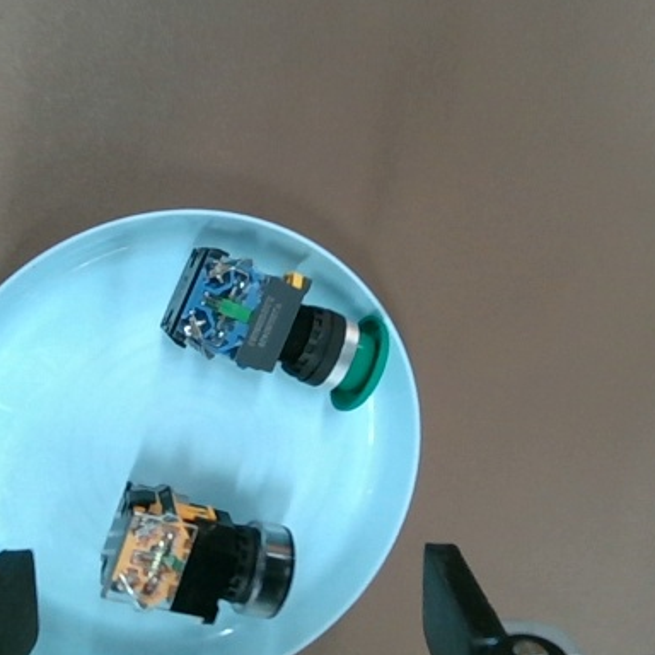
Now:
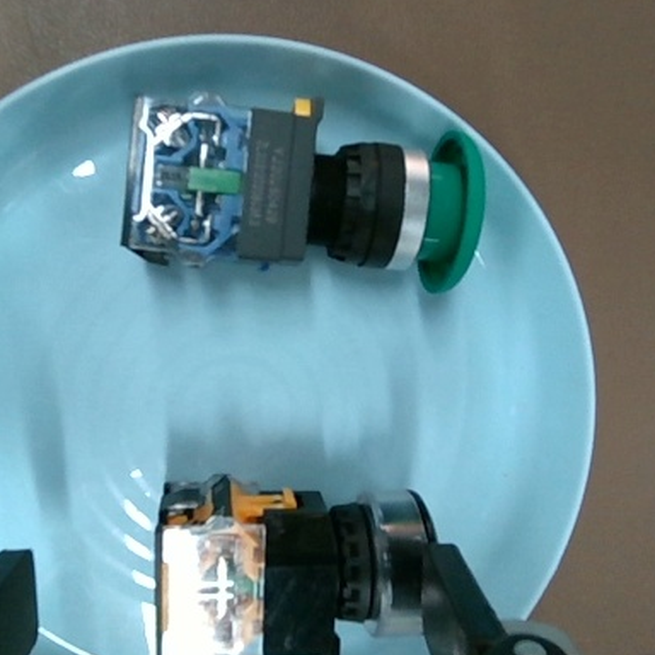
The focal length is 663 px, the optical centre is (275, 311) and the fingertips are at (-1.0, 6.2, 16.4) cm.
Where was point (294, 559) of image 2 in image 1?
[208, 552]
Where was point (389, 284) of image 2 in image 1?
[309, 392]
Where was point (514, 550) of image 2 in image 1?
[333, 581]
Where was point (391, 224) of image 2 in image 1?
[328, 364]
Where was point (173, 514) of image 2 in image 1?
[136, 503]
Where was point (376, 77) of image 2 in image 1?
[343, 271]
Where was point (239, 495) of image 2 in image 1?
[178, 502]
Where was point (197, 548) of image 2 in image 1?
[149, 530]
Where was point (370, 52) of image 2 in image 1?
[340, 245]
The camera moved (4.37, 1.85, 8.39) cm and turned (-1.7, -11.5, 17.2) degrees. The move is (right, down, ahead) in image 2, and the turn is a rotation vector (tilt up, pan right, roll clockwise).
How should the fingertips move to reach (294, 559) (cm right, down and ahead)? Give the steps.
Match in image 1: (208, 552)
Lens distortion: small
Corrected for the turn = (208, 552) rotated by (1.7, 11.5, -17.2) degrees = (411, 522)
Shift in x = 411 - 294 = 117 px
Pixels from centre = 411 - 275 = 136 px
Depth = (focal length * move right - pixels from centre * move ahead) / shift = (663 * 4.37 - 136 * 8.39) / 117 = (2897.31 - 1141.04) / 117 = 1756.27 / 117 = 15.0 cm
Right of the camera = (x - centre x) * depth / focal length = (294 - 275) * 15.0 / 663 = 0.4 cm
Down from the camera = (y - centre y) * depth / focal length = (559 - 311) * 15.0 / 663 = 5.6 cm
Offset = (right, down, depth) - fingertips = (0.4, 5.6, 15.0) - (-1.0, 6.2, 16.4) = (1.4, -0.6, -1.4) cm
Between the fingers? yes
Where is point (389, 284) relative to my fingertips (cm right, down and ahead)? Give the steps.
Match in image 1: (309, 392)
Lens distortion: small
Corrected for the turn = (309, 392) rotated by (1.7, 11.5, -17.2) degrees = (464, 340)
Shift in x = 464 - 389 = 75 px
Pixels from centre = 464 - 275 = 189 px
Depth = (focal length * move right - pixels from centre * move ahead) / shift = (663 * 4.37 - 189 * 8.39) / 75 = (2897.31 - 1585.71) / 75 = 1311.6 / 75 = 17.5 cm
Right of the camera = (x - centre x) * depth / focal length = (389 - 275) * 17.5 / 663 = 3.0 cm
Down from the camera = (y - centre y) * depth / focal length = (284 - 311) * 17.5 / 663 = -0.7 cm
Offset = (right, down, depth) - fingertips = (3.0, -0.7, 17.5) - (-1.0, 6.2, 16.4) = (4.0, -6.9, 1.1) cm
Between the fingers? no
